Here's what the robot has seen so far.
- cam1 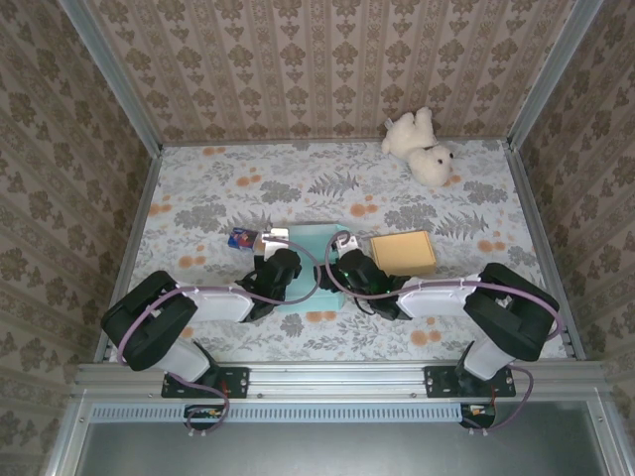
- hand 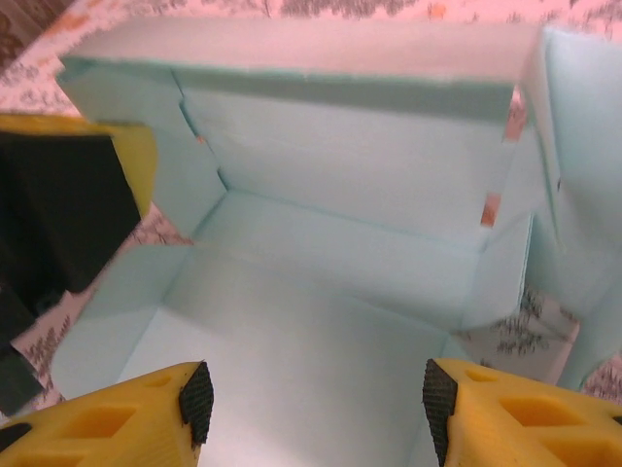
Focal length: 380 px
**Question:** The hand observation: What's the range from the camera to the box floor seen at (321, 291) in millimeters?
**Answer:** 185 millimeters

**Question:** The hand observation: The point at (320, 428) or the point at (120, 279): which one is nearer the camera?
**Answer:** the point at (320, 428)

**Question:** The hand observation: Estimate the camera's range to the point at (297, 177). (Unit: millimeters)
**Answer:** 190 millimeters

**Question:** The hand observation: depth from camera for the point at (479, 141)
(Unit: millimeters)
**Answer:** 121 millimeters

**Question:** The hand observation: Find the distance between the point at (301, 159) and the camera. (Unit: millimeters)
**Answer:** 174 millimeters

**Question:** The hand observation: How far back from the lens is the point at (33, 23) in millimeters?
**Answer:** 509 millimeters

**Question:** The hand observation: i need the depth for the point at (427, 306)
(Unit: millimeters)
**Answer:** 166 millimeters

